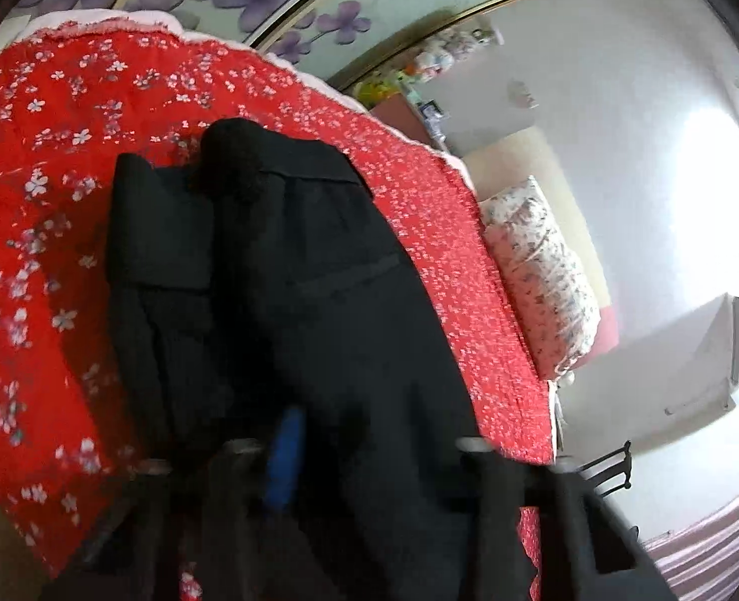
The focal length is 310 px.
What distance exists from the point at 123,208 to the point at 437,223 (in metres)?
0.564

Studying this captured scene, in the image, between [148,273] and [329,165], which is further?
[329,165]

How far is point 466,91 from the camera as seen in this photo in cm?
157.0

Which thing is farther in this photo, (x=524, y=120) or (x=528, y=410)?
(x=524, y=120)

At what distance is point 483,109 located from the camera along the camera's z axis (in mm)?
1579

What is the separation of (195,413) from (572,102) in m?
2.282

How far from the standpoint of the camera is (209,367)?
10.1 centimetres

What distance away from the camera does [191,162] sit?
12.7cm

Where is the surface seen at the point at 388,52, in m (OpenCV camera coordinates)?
(0.136, -1.600, 1.499)

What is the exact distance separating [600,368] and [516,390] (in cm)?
167.2

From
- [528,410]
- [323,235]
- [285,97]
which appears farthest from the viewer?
[528,410]

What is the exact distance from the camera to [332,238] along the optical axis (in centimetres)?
16.0

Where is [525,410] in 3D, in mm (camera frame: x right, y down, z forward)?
(431, 296, 728)

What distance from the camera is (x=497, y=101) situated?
1.528m

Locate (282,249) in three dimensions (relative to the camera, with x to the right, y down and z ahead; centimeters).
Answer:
(-3.9, -2.3, 13.3)

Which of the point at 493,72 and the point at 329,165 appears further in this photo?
the point at 493,72

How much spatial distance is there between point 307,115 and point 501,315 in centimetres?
78.3

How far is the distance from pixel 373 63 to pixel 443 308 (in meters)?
1.933

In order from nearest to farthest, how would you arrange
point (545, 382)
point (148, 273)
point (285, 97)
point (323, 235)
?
point (148, 273) → point (323, 235) → point (285, 97) → point (545, 382)

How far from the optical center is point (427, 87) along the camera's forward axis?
1.627m

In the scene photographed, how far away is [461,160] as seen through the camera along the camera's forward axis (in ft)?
5.331

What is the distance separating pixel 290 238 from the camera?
0.139 m

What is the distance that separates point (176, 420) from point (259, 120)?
0.682 ft
